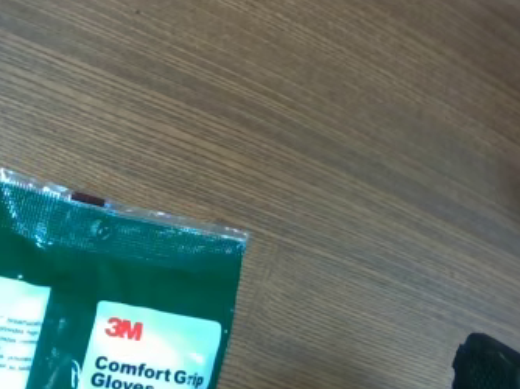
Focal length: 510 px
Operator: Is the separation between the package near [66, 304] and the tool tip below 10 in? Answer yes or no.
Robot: Yes.
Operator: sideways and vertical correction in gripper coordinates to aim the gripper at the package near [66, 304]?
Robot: Left: 2.1 in and down: 2.6 in.
